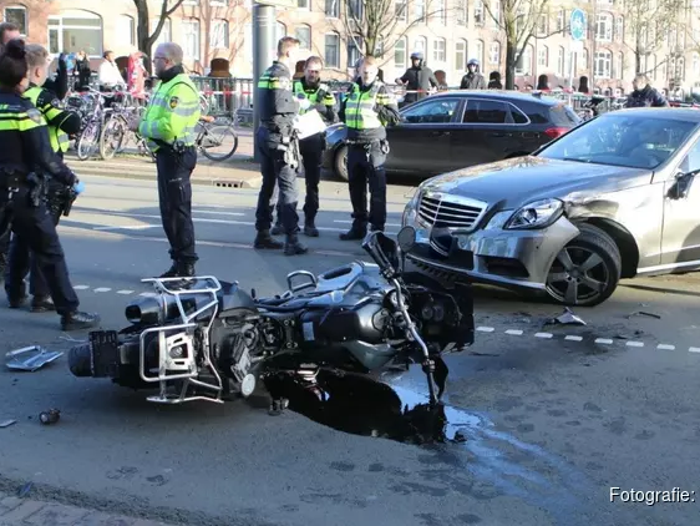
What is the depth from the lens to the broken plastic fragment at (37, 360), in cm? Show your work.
Opposite edges: (5, 355), (62, 354)
Actual size across the line of sight ≈ 33.5 cm
Size in the image = √((62 - 5)² + (355 - 354)²) = 57 px
Focal length ≈ 980 px
Distance from the camera = focal length × actual size / size in the image = 980 × 33.5 / 57 = 576.0 cm
